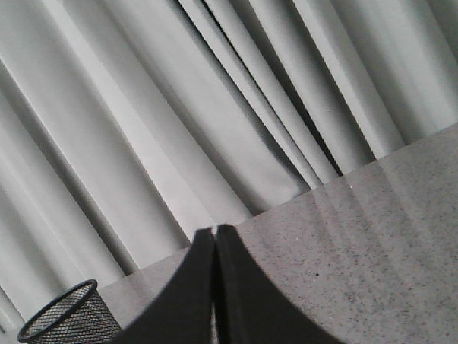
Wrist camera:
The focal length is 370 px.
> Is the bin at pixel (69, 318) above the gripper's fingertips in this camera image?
No
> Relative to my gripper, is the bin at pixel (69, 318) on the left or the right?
Left
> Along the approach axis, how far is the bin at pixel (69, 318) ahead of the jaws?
Approx. 0.194m
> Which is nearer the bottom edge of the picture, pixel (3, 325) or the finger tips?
Pixel (3, 325)
